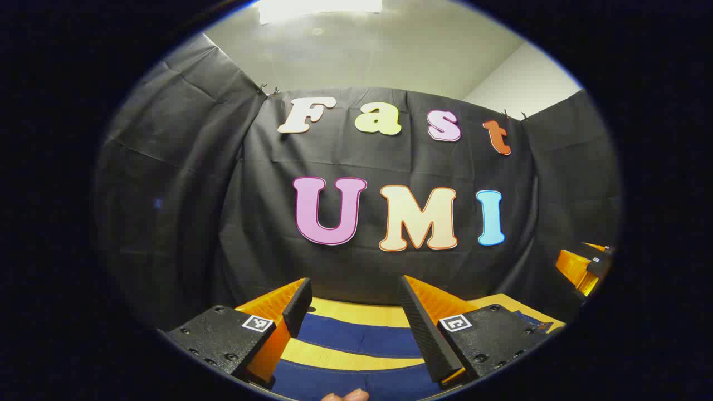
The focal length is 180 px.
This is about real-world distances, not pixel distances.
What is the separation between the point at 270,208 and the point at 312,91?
915mm

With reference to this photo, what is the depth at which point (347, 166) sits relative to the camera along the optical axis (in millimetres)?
764

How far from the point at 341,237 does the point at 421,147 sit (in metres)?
0.585

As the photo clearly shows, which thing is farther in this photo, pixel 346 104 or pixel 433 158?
pixel 346 104

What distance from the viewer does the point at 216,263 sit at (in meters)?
0.635

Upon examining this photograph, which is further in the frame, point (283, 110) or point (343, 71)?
point (343, 71)

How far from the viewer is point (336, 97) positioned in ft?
2.994

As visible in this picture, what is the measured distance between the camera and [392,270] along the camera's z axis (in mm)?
669

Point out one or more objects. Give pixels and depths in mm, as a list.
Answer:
- dark blue denim jeans [356, 339]: 404 mm

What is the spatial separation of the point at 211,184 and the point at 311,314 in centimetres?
79.9

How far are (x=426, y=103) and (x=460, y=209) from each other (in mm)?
704

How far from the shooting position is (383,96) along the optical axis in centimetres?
88.8

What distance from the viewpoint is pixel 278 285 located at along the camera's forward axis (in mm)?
719

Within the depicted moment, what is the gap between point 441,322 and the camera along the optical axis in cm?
6.0

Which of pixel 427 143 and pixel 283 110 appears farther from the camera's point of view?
pixel 283 110

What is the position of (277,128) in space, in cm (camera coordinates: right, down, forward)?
(-43.7, -47.5, 84.2)

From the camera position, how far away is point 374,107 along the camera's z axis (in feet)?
2.784

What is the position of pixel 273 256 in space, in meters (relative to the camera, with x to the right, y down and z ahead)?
(-0.380, 0.273, 0.727)
